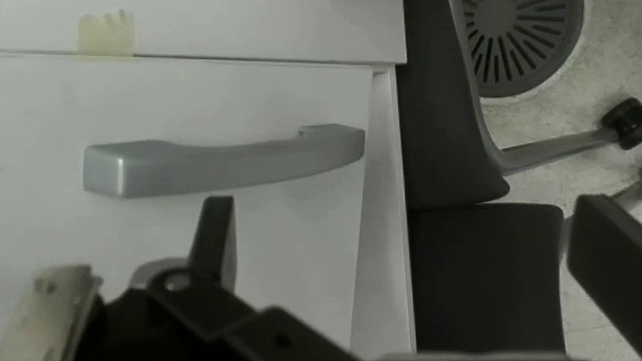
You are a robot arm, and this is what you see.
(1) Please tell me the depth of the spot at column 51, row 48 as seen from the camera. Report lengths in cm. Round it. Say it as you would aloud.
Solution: twenty-one centimetres
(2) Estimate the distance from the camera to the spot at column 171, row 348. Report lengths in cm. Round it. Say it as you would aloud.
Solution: eleven centimetres
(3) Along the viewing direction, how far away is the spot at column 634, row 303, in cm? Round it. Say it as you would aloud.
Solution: thirteen centimetres
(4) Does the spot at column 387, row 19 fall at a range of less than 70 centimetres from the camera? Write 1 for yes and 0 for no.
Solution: 1
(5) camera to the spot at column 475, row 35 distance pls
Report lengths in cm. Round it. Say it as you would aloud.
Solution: eighty-eight centimetres
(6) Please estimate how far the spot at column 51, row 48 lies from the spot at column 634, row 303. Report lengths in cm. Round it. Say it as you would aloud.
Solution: nineteen centimetres
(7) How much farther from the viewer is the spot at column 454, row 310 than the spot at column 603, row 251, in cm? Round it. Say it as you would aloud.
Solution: twenty-nine centimetres
